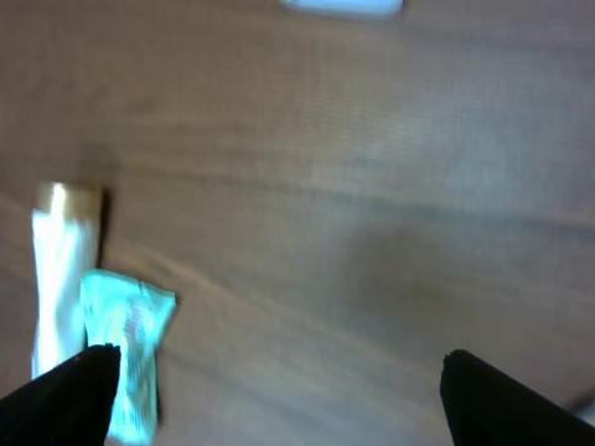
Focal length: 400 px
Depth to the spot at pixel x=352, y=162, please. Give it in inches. 11.1 inches
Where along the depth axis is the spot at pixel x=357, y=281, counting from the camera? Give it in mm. 286 millimeters
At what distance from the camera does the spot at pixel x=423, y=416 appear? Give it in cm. 27.8 centimeters
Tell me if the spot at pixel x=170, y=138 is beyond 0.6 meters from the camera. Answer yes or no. No
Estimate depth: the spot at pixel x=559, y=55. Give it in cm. 24.7 centimeters
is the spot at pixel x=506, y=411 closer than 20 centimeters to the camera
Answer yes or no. Yes
